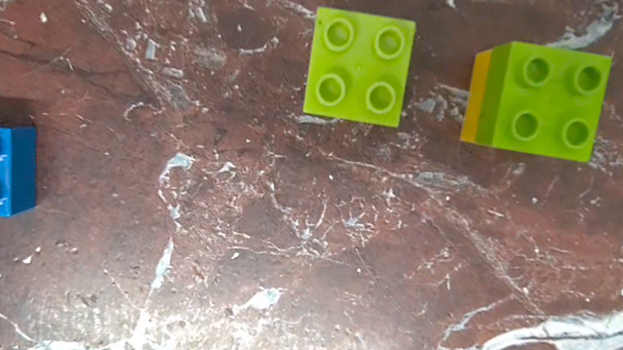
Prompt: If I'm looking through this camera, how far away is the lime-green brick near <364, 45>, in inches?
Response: 6.6 in

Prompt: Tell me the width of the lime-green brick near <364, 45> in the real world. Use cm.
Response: 3.1 cm

